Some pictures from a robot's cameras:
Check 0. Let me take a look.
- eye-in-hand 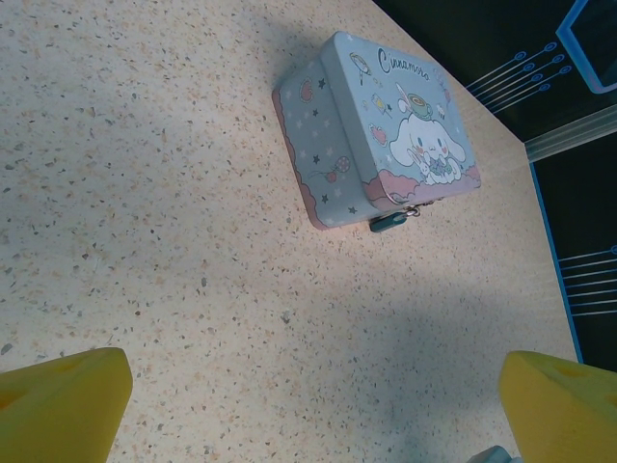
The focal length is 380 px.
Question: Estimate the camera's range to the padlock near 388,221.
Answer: Close to 33.7 centimetres.

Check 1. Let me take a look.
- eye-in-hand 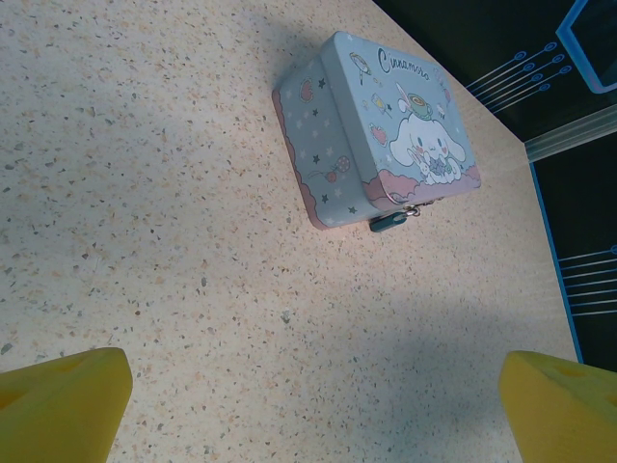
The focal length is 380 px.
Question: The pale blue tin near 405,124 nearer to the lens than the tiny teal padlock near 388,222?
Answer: Yep

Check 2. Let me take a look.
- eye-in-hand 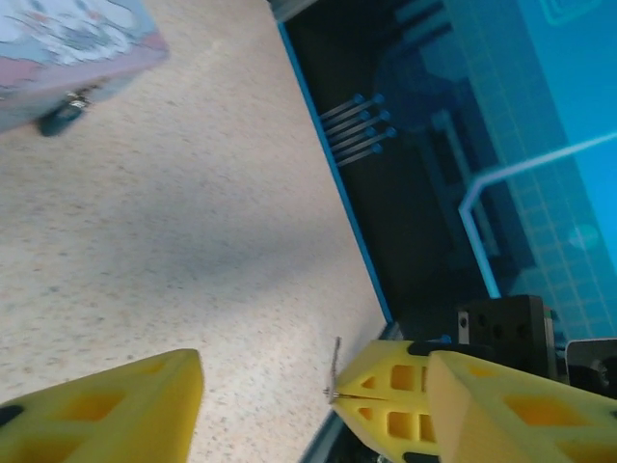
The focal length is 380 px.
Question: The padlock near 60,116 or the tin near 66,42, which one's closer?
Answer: The tin, it seems.

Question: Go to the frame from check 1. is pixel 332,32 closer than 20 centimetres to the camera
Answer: Nope

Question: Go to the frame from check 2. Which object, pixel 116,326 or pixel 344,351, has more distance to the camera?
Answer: Probably pixel 344,351.

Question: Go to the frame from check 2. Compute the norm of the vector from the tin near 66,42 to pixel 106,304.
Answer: The distance is about 18.0 centimetres.

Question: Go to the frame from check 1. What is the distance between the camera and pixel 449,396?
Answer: Estimated at 36.0 centimetres.

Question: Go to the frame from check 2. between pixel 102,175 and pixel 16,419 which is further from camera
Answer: Pixel 102,175, it's more distant.

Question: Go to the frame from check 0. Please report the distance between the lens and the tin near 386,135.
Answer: Roughly 26.3 centimetres.

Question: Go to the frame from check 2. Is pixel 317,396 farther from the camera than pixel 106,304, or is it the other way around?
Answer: Pixel 317,396 is further away.

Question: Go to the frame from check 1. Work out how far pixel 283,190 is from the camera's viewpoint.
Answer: 28.9 centimetres or so.

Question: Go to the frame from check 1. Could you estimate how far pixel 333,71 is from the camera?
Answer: Maybe 25.8 centimetres.

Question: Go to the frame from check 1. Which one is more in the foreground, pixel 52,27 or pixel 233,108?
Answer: That's pixel 52,27.

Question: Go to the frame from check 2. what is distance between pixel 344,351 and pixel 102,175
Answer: I'd say 41.6 centimetres.

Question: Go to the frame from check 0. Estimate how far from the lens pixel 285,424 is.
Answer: The depth is 23.4 centimetres.

